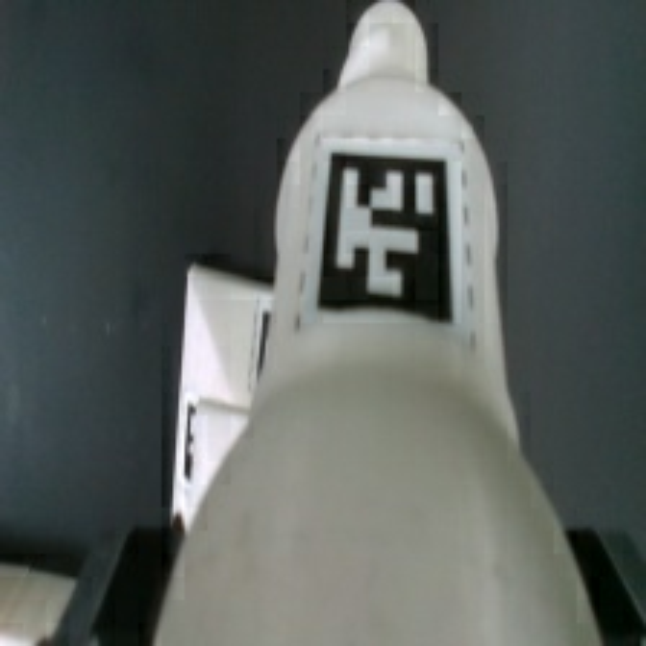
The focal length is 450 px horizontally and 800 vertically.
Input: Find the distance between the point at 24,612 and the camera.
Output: Approx. 0.201 m.
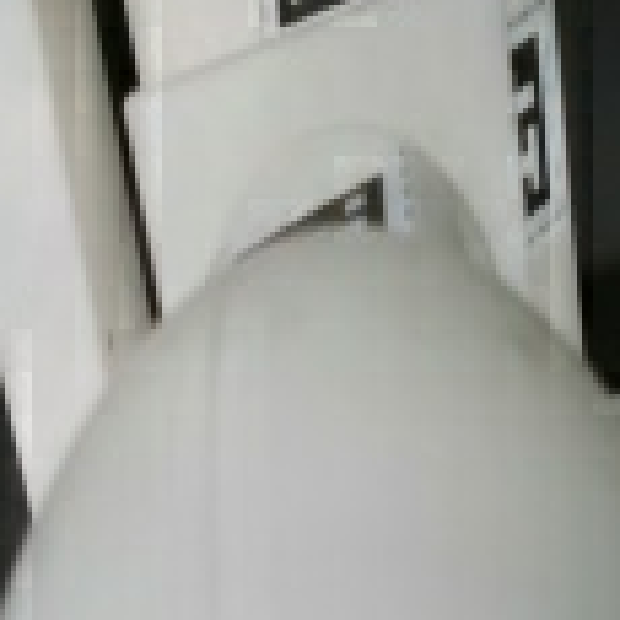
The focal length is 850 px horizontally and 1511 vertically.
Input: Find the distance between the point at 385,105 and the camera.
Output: Approx. 0.121 m.
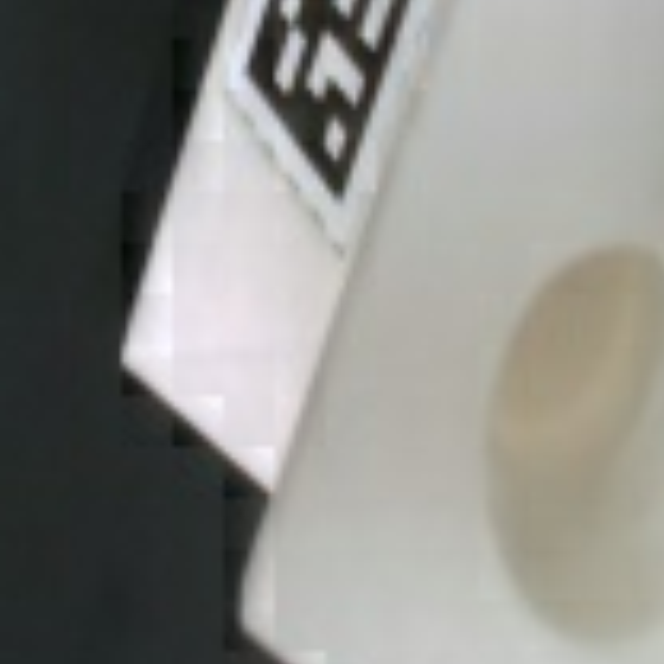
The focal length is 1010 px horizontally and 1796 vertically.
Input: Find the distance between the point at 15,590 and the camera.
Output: Approx. 0.176 m.
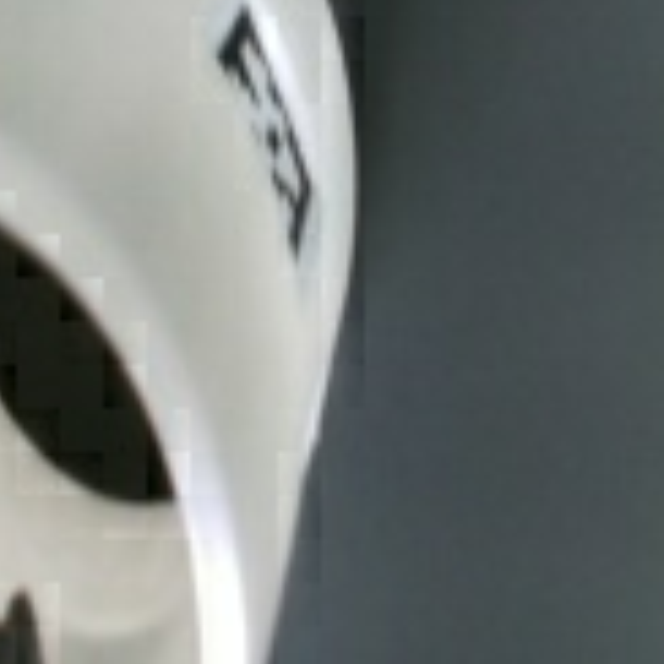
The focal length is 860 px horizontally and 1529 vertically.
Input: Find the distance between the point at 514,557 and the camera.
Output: Approx. 0.194 m.
